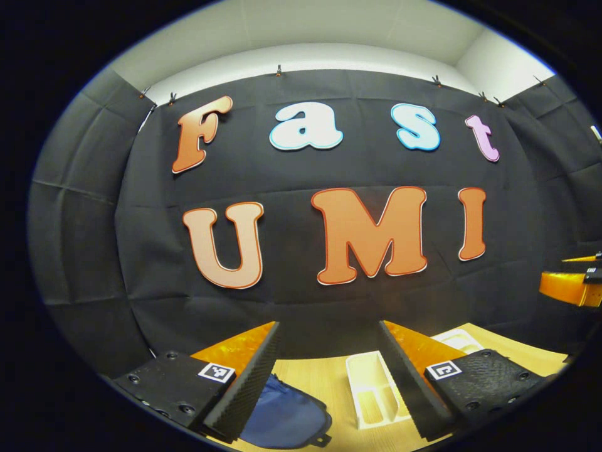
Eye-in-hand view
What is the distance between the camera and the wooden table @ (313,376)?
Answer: About 56.6 cm from the camera.
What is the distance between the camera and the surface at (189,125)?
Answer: About 76.6 cm from the camera.
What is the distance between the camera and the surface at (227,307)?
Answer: About 69.9 cm from the camera.
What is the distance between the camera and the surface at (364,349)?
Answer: About 63.8 cm from the camera.
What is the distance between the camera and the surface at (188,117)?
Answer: About 76.8 cm from the camera.
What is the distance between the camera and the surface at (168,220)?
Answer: About 76.7 cm from the camera.
